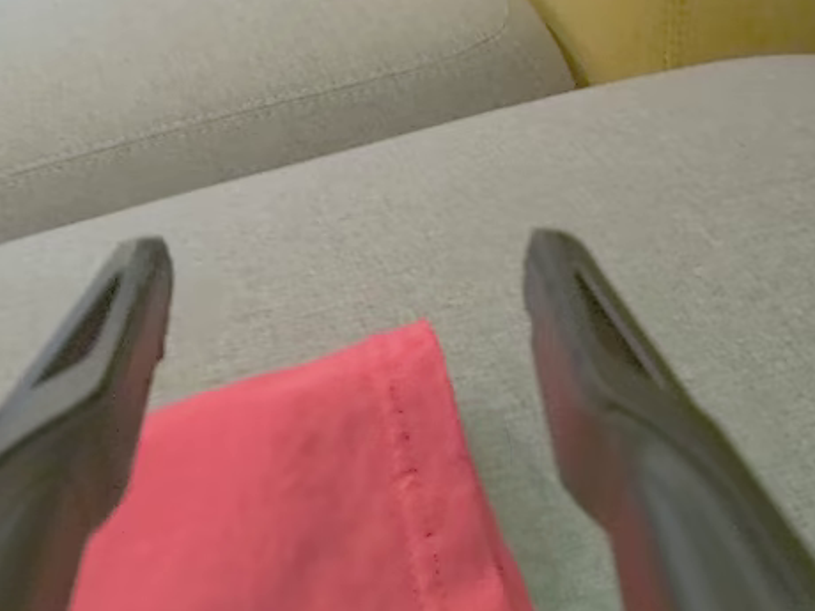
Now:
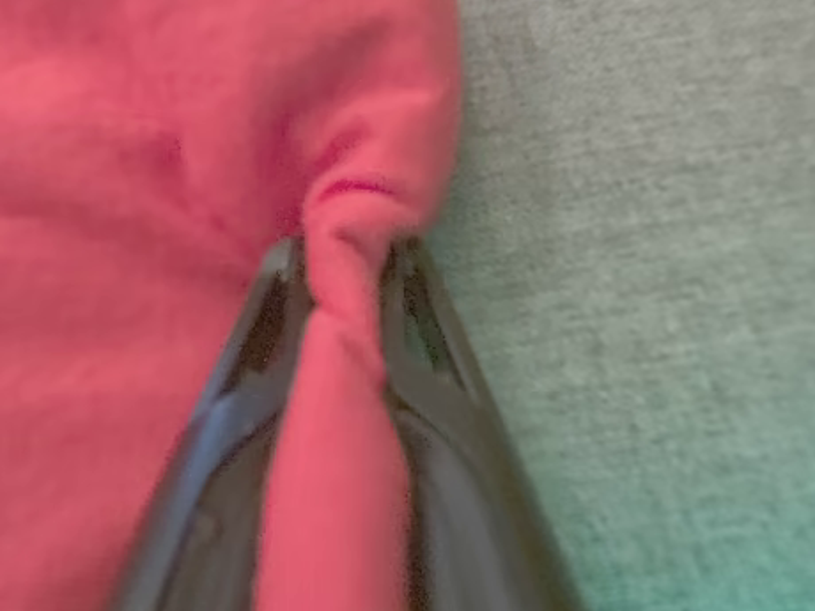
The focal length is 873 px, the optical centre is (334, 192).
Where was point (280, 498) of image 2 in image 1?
out of view
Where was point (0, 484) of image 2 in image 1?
out of view
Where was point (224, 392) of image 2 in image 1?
out of view
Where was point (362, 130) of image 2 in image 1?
out of view
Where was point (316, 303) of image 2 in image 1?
out of view
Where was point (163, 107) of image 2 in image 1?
out of view
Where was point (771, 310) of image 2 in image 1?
out of view
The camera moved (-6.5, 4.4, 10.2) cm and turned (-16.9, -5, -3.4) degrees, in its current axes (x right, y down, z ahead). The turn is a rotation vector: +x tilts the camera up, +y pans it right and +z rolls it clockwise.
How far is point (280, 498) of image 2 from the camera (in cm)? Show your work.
In image 1: out of view, so can't triangulate
Estimated depth ~ 7.0 cm
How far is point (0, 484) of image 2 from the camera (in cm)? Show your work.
In image 1: out of view, so can't triangulate
Estimated depth ~ 8.4 cm
